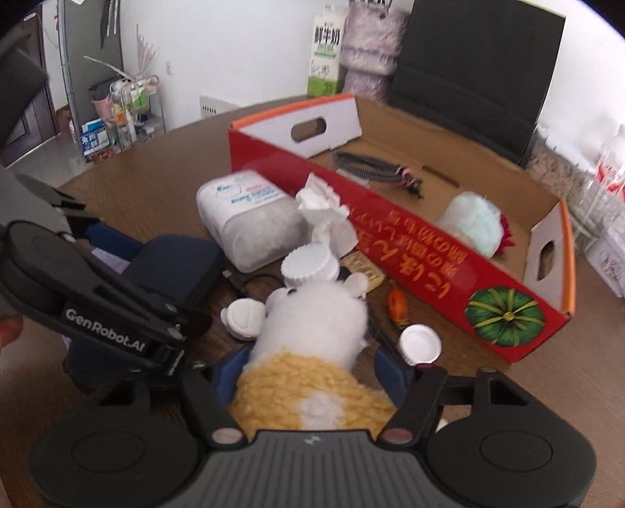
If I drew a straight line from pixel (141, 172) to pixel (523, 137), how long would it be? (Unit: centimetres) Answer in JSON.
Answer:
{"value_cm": 55.1}
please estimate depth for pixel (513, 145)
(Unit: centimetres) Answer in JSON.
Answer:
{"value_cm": 33.2}
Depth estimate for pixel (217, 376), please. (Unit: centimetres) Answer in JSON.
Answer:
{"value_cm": 9.1}
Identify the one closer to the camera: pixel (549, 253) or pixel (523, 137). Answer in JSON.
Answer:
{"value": "pixel (549, 253)"}
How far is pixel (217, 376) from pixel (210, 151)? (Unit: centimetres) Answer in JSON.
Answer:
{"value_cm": 35.9}
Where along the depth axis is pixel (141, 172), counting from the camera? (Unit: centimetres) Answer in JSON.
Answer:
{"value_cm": 32.0}
